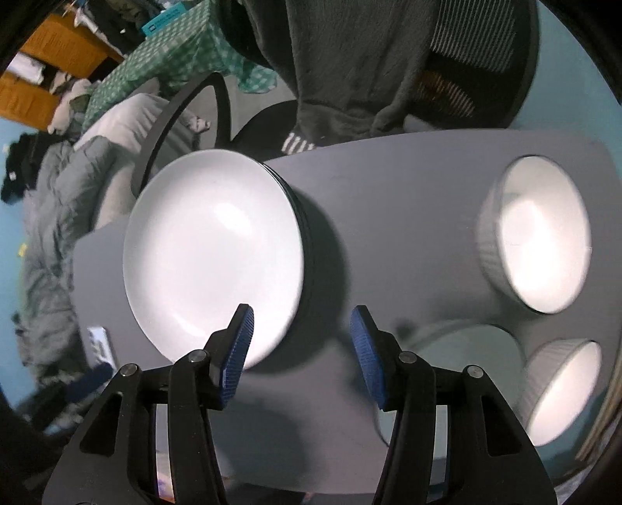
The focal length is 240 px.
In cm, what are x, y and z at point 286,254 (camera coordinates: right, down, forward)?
(-0.9, 0.1, 14.9)

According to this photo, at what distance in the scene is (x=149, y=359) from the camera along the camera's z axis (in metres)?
0.207

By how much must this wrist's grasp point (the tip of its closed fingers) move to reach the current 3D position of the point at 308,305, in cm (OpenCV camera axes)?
(0.4, 0.1, 3.7)

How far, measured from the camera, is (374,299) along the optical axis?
0.156 m

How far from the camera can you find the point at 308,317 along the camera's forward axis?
16.6 centimetres

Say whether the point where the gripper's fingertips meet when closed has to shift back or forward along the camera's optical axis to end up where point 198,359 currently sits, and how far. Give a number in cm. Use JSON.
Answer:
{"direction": "back", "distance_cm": 5.8}

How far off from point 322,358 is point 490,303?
13.3 centimetres

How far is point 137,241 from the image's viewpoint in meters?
0.160

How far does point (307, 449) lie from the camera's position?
16.1cm

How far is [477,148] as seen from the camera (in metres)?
0.137

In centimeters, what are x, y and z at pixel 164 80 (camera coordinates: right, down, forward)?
(-69.4, -87.4, 83.3)

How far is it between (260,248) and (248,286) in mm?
29

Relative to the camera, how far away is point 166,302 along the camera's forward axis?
0.568 ft

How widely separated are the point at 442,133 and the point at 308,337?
185 mm

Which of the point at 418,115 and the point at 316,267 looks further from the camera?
the point at 418,115

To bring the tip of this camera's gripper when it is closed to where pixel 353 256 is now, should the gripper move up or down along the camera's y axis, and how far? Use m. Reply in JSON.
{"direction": "up", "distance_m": 0.034}

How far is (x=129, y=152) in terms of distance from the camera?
596 millimetres

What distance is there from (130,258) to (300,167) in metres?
0.153

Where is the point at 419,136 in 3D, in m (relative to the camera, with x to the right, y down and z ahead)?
(0.089, -0.088, 0.150)

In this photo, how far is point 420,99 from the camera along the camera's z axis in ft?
0.773

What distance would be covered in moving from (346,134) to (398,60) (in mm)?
159

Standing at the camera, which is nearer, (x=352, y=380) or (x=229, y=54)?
(x=352, y=380)

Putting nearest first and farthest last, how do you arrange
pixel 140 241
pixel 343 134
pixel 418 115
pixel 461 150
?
1. pixel 461 150
2. pixel 140 241
3. pixel 418 115
4. pixel 343 134

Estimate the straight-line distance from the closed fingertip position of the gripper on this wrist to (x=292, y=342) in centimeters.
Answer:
4.9

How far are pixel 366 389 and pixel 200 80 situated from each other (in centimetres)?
45.5

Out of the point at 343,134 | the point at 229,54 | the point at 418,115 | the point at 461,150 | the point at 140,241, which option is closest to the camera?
the point at 461,150

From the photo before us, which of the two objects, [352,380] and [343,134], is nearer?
[352,380]
